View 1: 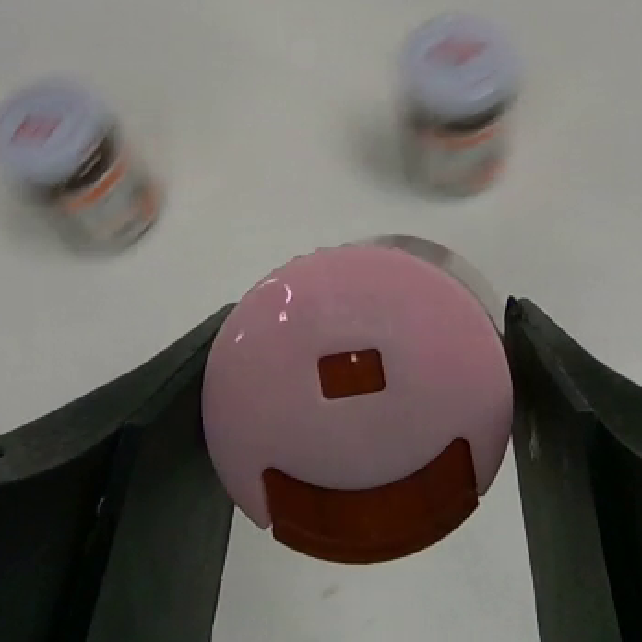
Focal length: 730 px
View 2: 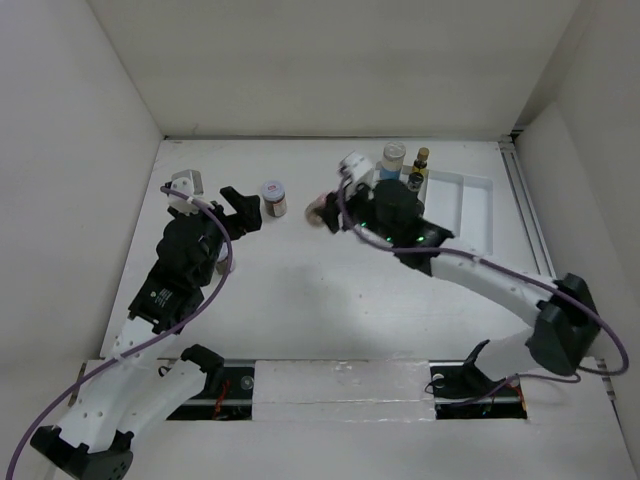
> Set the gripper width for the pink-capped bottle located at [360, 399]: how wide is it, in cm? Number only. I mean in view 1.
4.6
